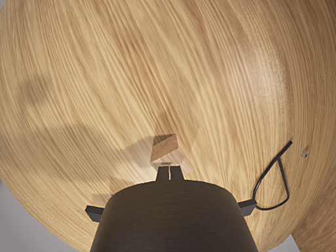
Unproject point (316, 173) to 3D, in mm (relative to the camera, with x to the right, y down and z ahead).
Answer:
(404, 130, 205)

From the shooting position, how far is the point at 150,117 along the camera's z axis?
5.69 inches

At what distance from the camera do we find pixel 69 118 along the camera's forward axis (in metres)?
0.143

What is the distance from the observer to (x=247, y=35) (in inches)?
4.36

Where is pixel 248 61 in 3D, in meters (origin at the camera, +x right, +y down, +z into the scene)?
(0.087, -0.070, 0.122)

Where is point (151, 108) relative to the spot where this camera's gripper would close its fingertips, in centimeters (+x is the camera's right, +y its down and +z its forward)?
(-1.9, -5.9, 1.8)

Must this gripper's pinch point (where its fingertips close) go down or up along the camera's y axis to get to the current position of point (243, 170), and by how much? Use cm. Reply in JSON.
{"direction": "down", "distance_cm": 2.5}

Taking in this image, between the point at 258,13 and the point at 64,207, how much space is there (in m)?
0.488

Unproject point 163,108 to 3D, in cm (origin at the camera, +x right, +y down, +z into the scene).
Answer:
(-0.5, -1.8, 14.1)

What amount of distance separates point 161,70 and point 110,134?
9.1cm

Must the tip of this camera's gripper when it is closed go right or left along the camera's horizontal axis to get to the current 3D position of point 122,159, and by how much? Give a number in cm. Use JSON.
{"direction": "left", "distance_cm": 5.9}

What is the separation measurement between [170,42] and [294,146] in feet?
0.811

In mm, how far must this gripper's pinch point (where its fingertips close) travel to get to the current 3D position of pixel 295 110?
198

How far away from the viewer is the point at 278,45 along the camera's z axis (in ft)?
0.364

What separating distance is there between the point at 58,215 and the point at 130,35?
456mm

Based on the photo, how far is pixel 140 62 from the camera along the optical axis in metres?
0.124

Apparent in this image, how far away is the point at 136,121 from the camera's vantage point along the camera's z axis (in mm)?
146

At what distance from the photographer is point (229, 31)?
11.1cm

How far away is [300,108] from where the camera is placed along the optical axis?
0.462ft

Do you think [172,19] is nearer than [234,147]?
Yes

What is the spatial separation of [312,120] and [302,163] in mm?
98

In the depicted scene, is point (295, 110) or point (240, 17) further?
point (295, 110)

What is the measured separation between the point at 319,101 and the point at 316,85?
0.036 metres

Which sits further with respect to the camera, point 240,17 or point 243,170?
point 243,170

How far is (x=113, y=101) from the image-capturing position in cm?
13.7
